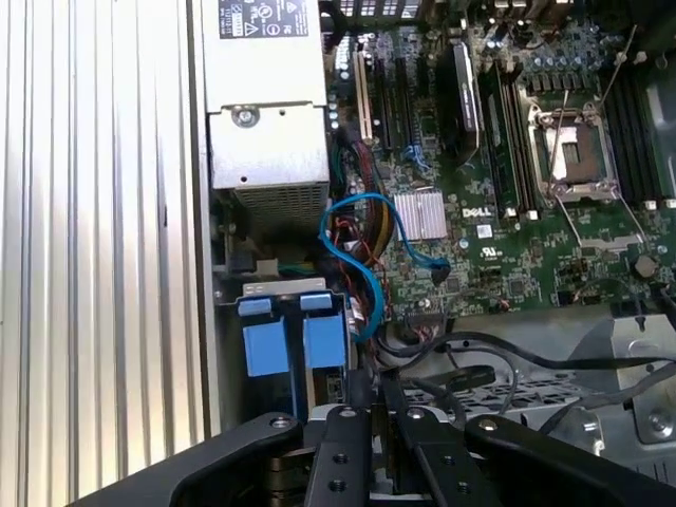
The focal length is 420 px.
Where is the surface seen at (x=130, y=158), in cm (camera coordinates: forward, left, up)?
(38.6, 19.2, 9.3)

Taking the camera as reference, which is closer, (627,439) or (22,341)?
(627,439)

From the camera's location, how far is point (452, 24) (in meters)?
0.338

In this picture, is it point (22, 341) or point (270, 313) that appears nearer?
point (270, 313)

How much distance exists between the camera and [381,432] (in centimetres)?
11.7

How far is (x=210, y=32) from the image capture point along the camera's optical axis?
0.228m

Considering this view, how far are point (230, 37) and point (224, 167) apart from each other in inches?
2.93

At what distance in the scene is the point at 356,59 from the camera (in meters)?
0.377

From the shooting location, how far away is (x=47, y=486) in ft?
1.107

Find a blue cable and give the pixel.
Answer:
(351, 261)

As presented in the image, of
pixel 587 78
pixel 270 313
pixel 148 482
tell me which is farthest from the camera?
pixel 587 78

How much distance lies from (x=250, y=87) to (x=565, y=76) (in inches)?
12.94

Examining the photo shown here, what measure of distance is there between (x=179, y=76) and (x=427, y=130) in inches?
9.61

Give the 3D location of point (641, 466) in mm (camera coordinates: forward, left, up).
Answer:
(278, -205, -139)

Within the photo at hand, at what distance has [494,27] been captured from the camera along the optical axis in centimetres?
40.0

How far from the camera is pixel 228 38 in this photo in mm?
229

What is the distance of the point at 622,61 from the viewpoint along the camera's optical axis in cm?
39.2

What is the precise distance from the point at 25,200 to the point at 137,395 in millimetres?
202
